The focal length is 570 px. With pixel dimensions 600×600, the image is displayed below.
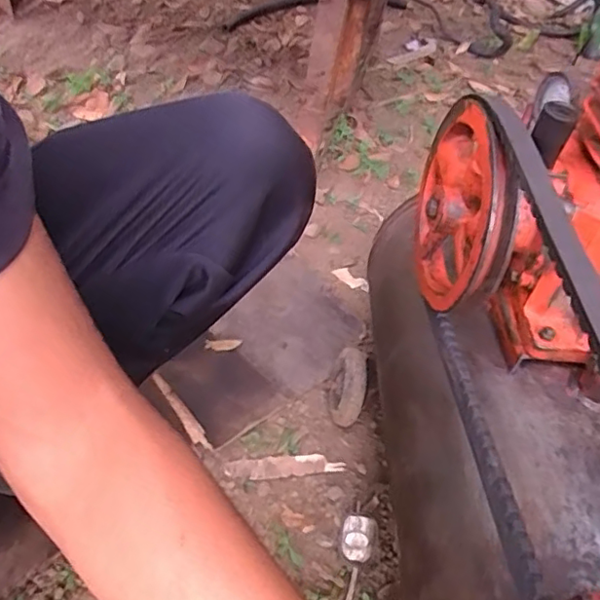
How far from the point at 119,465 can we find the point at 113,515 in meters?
0.023

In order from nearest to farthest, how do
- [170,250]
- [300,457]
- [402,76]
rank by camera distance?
[170,250] < [300,457] < [402,76]

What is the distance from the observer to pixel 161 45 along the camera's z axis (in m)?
1.162

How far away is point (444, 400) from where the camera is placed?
45.9cm

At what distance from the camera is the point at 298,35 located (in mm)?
1284

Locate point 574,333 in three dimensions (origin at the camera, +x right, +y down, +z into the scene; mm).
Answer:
(201, 25, 423)

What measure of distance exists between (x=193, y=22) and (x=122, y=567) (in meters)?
1.194

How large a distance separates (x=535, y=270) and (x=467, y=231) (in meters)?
0.056

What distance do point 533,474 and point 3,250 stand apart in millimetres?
351

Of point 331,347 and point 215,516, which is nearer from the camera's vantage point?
point 215,516

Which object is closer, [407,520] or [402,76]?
[407,520]

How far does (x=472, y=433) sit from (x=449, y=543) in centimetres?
10.3

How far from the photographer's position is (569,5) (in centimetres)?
147.7

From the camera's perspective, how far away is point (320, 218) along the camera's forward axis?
946 millimetres

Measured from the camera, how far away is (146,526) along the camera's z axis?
259 millimetres

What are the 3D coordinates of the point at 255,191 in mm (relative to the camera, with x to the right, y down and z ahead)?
(-29, -71, 375)

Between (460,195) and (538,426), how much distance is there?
0.571ft

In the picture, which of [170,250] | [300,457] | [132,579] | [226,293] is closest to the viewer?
[132,579]

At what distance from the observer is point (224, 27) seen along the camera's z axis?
4.023 feet

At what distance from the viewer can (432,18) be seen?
55.09 inches

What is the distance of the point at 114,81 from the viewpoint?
105.7cm

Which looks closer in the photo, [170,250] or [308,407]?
[170,250]

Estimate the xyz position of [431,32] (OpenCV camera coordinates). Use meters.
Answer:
(0.315, -0.639, 1.381)
